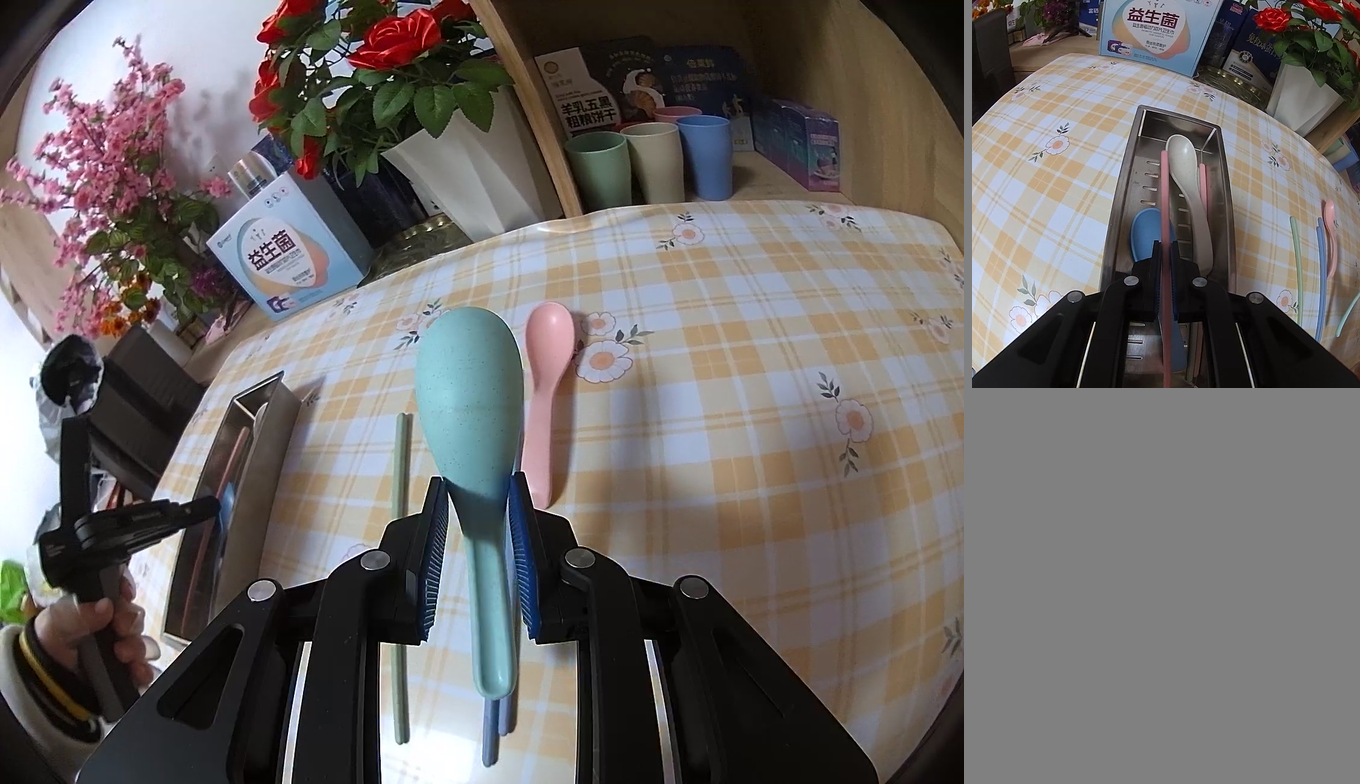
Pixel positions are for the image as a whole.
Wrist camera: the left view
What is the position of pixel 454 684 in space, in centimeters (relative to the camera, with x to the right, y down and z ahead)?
(-1.1, 14.4, 14.9)

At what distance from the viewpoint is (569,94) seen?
38.1 centimetres

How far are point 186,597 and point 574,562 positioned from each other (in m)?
0.355

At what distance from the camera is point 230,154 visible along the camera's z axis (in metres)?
0.652

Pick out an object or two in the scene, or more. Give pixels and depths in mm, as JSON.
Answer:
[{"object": "desk", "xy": [723, 422], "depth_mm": 177}, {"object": "green chopstick", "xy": [401, 472], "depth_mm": 252}, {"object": "teal spoon", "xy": [470, 398], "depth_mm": 119}, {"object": "pink spoon", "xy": [546, 387], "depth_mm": 227}]

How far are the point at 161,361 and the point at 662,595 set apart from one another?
1003mm

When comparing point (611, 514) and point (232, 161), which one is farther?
point (232, 161)

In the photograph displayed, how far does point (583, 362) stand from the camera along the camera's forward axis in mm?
248

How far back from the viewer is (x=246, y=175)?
53.3 cm

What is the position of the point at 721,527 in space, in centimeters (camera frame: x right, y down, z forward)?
(12.0, 6.2, 14.6)

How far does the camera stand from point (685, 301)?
0.243 m

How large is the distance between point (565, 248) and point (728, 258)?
15.6 cm

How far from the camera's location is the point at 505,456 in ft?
0.394

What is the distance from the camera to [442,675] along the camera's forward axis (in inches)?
6.08

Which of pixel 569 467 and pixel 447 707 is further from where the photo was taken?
pixel 569 467

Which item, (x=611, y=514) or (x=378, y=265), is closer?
(x=611, y=514)

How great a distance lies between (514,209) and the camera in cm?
38.1

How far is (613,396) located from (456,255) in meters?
0.286
